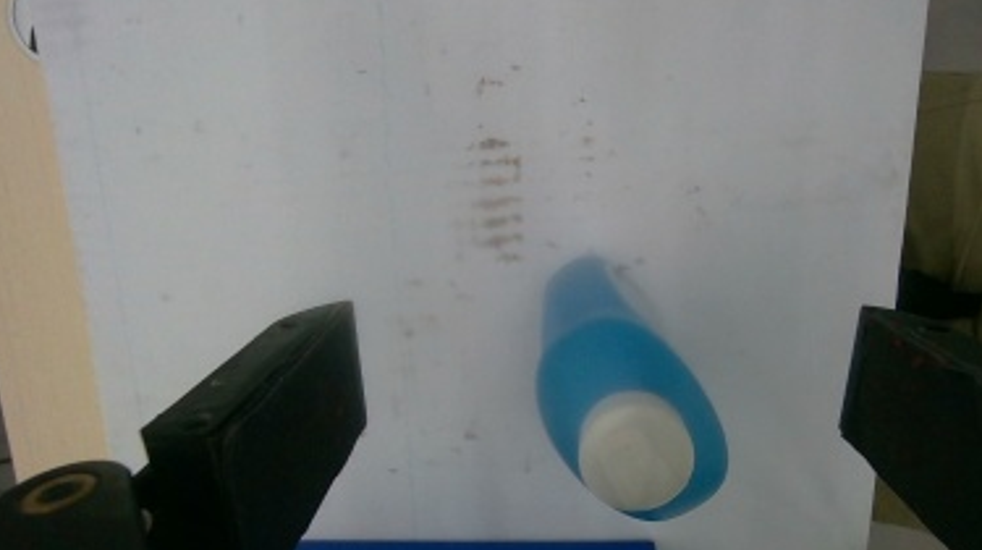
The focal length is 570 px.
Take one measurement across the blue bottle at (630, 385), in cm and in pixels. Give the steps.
Actual span ≈ 4.7 cm
Endpoints: (555, 444), (673, 353)
Apparent span = √((673 − 555)² + (444 − 353)²) = 149 px
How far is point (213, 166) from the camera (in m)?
0.338
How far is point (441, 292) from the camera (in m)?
0.348
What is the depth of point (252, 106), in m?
0.331
